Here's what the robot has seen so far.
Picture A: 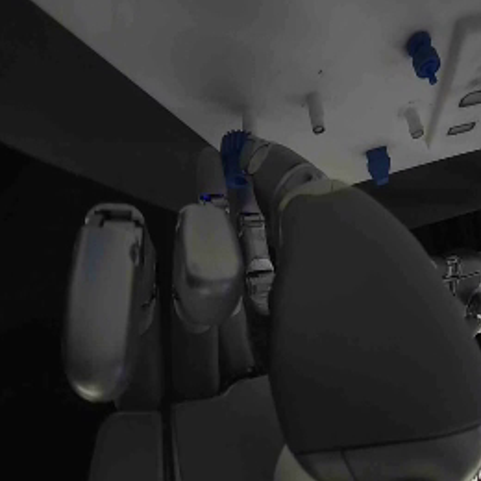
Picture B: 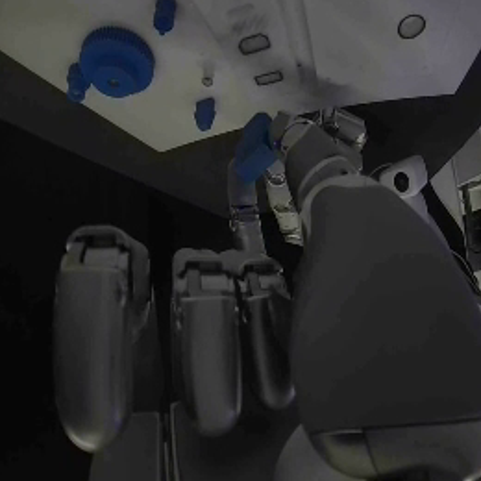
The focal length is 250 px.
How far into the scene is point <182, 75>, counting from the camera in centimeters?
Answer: approx. 20.8 centimeters
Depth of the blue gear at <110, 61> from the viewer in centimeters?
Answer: approx. 16.0 centimeters
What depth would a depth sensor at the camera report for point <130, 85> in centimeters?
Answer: approx. 18.3 centimeters
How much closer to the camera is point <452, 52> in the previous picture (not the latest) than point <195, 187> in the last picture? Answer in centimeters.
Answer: 44.7 centimeters
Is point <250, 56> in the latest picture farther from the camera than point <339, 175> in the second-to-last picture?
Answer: no
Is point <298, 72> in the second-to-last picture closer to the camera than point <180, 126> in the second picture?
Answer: yes
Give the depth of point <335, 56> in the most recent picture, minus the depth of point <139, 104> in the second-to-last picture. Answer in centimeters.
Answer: 3.7 centimeters
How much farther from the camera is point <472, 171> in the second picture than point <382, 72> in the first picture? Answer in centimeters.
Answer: 98.3 centimeters
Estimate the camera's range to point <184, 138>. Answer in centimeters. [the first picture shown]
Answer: approx. 16.8 centimeters
